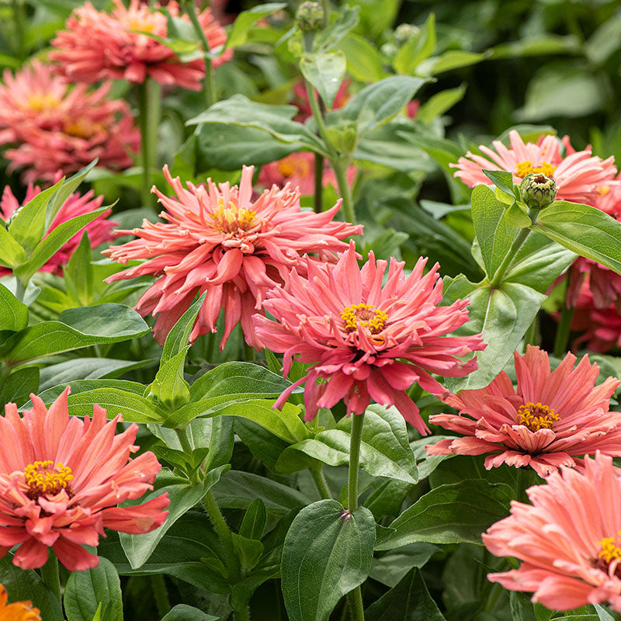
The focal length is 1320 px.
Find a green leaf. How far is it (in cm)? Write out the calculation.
Pixel: (373, 447)
Opposite edges: (282, 453), (407, 444)
Apparent size = sqrt((407 - 282)**2 + (453 - 444)**2) = 125 px
True size ~ 5.1 cm
Distance = focal length * true size / apparent size = 1320 * 5.1 / 125 = 53.9 cm
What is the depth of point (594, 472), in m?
0.45
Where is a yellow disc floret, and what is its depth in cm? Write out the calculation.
Pixel: (46, 477)
Opposite edges: (24, 478), (72, 476)
Apparent size = sqrt((72 - 24)**2 + (478 - 476)**2) = 48 px
True size ~ 1.7 cm
Distance = focal length * true size / apparent size = 1320 * 1.7 / 48 = 46.8 cm
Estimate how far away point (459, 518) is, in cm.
53.8
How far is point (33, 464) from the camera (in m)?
0.48
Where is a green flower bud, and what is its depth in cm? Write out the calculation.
Pixel: (538, 190)
Opposite edges: (532, 172), (542, 208)
Apparent size = sqrt((542 - 532)**2 + (208 - 172)**2) = 37 px
True size ~ 1.5 cm
Distance = focal length * true size / apparent size = 1320 * 1.5 / 37 = 53.5 cm
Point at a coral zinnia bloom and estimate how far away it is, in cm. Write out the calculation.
Pixel: (225, 252)
Opposite edges: (109, 280), (360, 227)
Apparent size = sqrt((360 - 109)**2 + (280 - 227)**2) = 257 px
True size ~ 10.8 cm
Distance = focal length * true size / apparent size = 1320 * 10.8 / 257 = 55.5 cm
